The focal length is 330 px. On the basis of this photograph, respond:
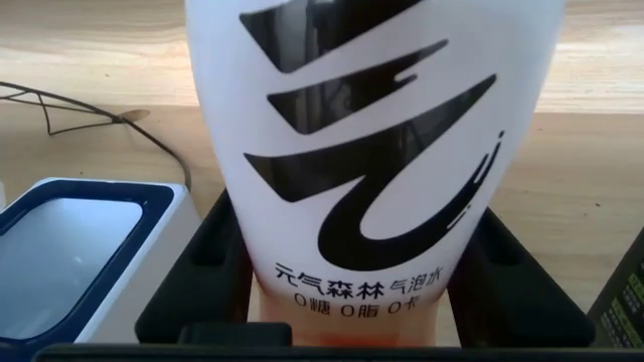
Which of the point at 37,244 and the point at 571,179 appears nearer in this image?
the point at 37,244

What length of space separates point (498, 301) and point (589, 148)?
310 millimetres

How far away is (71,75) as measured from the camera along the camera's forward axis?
18.86 inches

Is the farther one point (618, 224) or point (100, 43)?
point (100, 43)

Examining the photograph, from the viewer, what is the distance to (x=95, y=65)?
1.513 feet

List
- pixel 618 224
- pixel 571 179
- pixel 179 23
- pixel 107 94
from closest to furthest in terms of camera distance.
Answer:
pixel 618 224, pixel 571 179, pixel 179 23, pixel 107 94

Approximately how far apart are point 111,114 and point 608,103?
23.94 inches

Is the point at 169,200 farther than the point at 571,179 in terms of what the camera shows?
No

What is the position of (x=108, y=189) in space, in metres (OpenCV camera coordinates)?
(-0.109, 0.004, 0.169)

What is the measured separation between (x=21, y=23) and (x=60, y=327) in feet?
1.759

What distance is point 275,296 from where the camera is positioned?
0.282 ft

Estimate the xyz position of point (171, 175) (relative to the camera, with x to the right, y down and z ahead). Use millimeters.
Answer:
(-141, -6, 311)

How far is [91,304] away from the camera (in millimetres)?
116

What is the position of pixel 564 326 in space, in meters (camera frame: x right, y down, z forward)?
(0.049, 0.029, 0.065)

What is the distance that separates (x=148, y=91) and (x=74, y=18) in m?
0.121

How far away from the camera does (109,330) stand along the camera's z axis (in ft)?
0.376

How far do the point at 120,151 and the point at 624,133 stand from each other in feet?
1.692

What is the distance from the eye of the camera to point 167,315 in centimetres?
6.7

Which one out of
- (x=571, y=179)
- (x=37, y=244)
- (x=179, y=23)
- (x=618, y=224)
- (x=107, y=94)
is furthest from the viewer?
(x=107, y=94)

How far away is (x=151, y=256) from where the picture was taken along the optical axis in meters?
0.136

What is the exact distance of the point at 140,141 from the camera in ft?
1.248

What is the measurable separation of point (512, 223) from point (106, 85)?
0.539m

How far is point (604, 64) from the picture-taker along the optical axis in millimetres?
321
